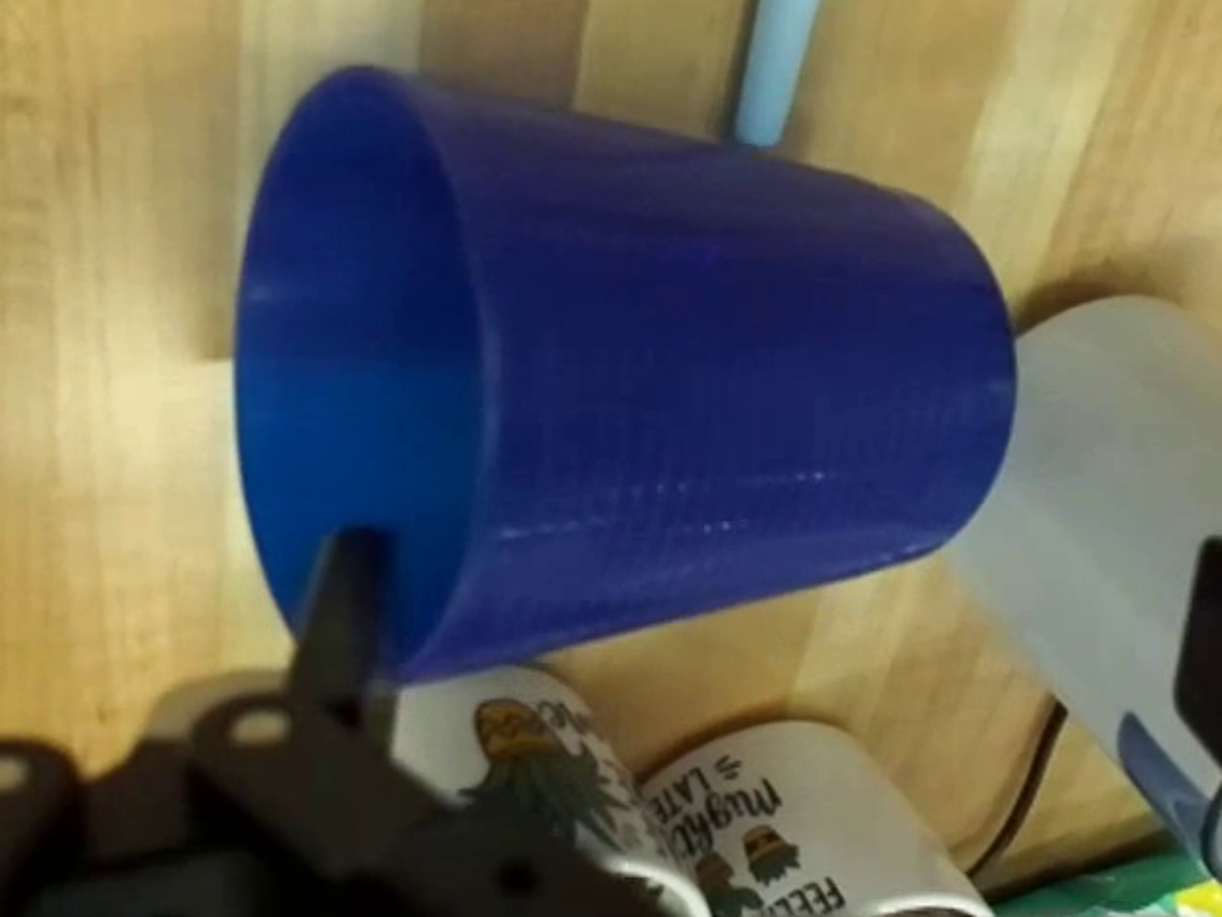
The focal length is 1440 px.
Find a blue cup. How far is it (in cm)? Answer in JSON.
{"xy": [622, 345], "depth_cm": 15.8}
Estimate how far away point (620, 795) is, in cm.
27.3
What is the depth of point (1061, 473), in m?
0.263
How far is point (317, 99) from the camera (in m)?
0.190
